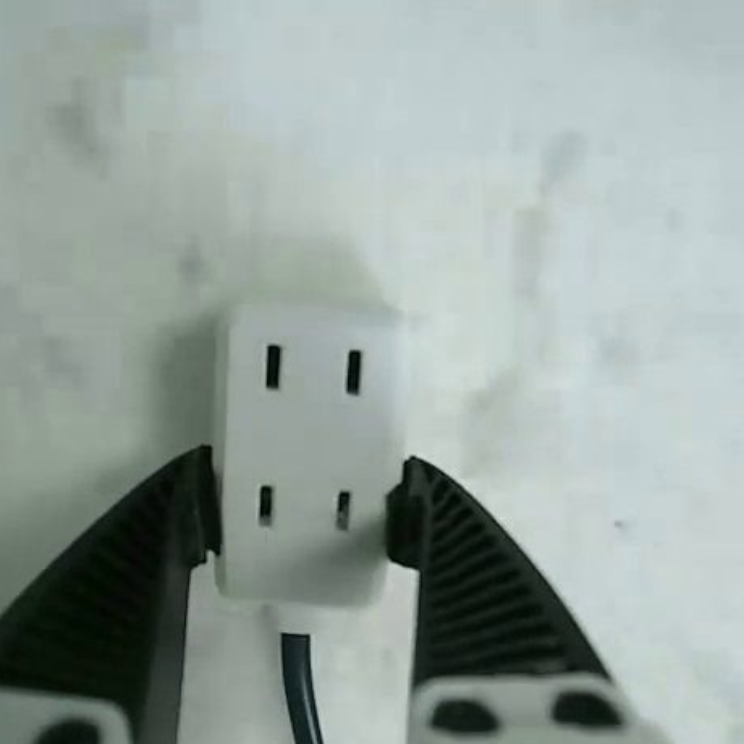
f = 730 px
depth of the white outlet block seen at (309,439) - 12.1 cm
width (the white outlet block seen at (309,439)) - 3.2 cm
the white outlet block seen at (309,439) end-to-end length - 5.3 cm
